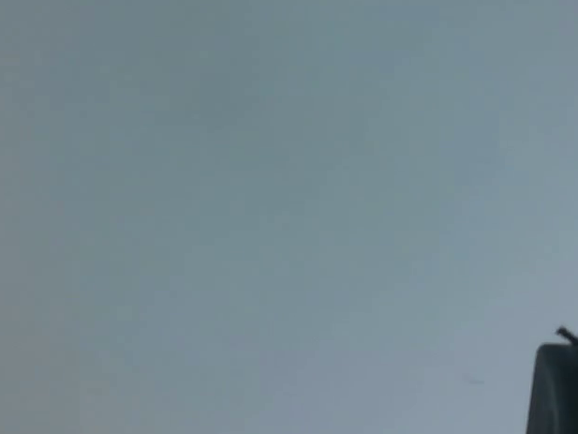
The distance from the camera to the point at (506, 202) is 62cm.
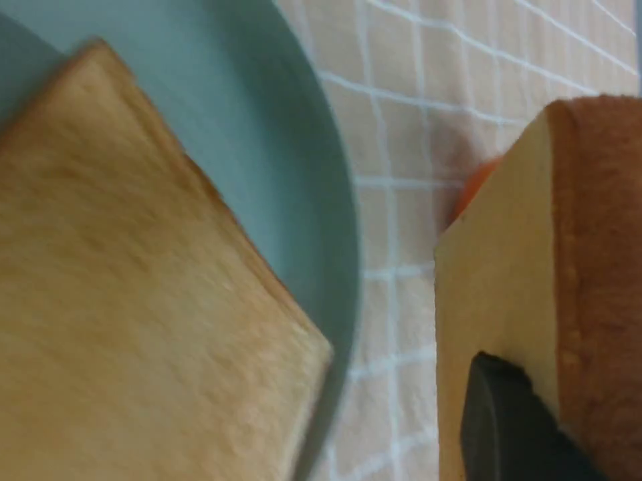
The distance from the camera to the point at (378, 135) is 28cm.
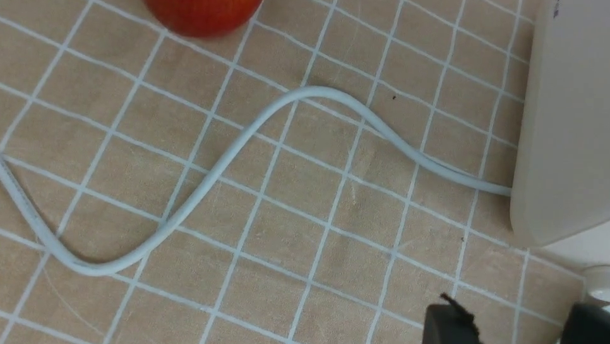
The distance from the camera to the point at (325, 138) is 39cm.
